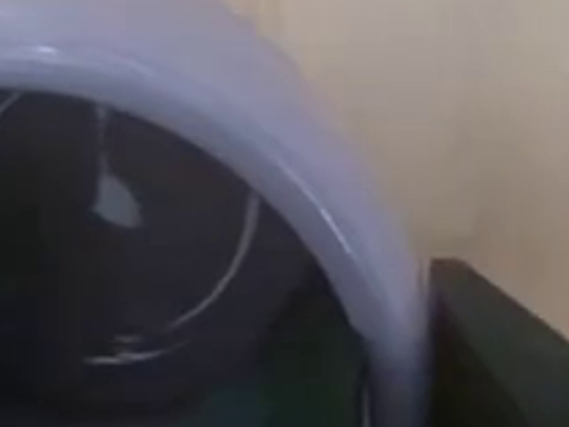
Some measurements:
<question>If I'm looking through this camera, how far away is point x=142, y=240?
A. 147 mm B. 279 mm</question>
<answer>A.</answer>
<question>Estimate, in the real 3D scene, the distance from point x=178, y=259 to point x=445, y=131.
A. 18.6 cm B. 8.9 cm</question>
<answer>B.</answer>
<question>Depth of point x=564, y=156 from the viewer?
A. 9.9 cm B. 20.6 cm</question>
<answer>B.</answer>
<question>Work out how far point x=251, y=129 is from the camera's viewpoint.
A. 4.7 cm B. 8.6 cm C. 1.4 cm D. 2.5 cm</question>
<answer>B.</answer>
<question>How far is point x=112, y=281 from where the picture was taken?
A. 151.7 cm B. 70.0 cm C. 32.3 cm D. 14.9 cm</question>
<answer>D.</answer>
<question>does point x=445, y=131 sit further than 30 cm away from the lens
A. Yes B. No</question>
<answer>B.</answer>
